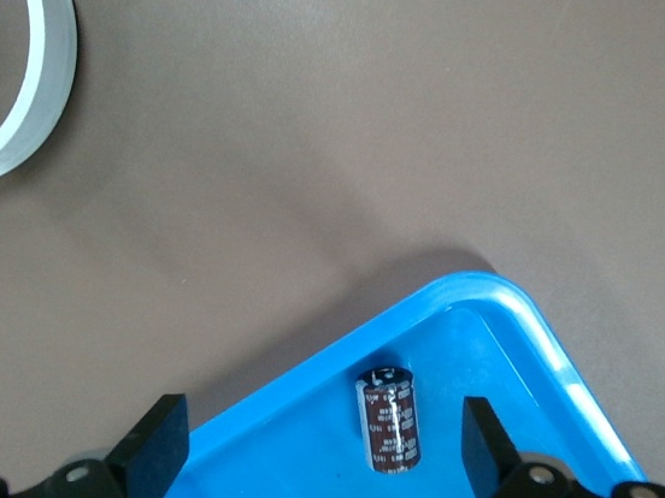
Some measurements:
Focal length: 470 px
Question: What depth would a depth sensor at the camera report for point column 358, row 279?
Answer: 0.252 metres

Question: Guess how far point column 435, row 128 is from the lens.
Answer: 0.238 metres

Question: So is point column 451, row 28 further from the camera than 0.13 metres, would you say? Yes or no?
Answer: yes

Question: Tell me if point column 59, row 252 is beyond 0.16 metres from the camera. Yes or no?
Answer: yes

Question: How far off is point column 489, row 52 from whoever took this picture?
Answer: 0.230 metres

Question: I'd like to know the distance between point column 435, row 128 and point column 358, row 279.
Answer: 0.089 metres

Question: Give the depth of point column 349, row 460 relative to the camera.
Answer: 0.264 metres

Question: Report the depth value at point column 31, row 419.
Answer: 0.284 metres

